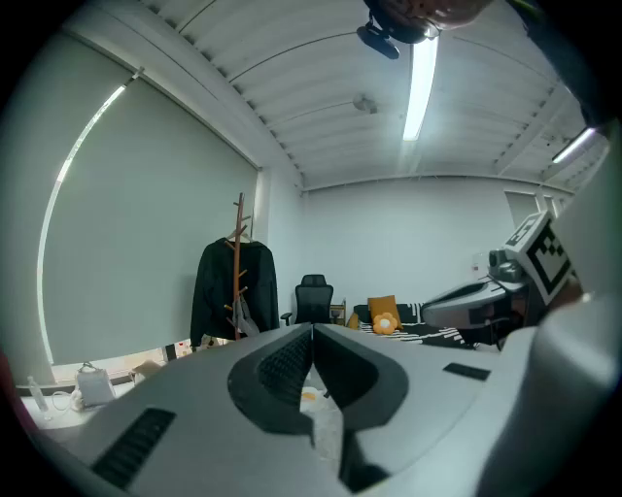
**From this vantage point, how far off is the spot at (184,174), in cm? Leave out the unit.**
98.0

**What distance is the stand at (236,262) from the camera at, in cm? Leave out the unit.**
92.2

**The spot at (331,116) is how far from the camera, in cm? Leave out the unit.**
147.9

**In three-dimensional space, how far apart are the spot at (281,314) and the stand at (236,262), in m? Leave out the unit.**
1.252

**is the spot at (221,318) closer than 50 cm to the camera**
no

